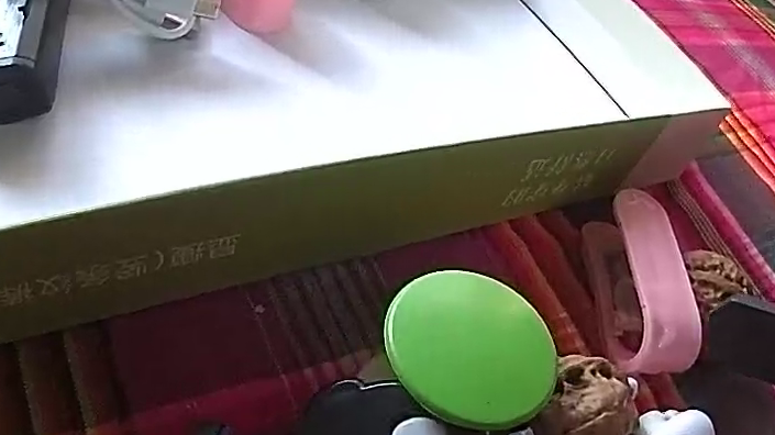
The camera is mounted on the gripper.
### With x increasing to the right across the image, is the x-coordinate of the green disc less than that of the walnut?
yes

### Suppose a camera move to centre the walnut is too small. Which side of centre will the walnut still be on, left or right?
right

### Relative to the green-walled box at (x=248, y=234), is steering to the right a move away from or toward it?
away from

### If you slide a sheet of paper up over the printed photo from its bottom edge, which of the walnut or the green disc gets hidden first?
the walnut

### If someone viewed this photo upside down, would the black charger look higher than the green disc to them?
no

### Spin the picture half a turn in its own plane. Which side of the green disc is the black charger on then, right or left?
right

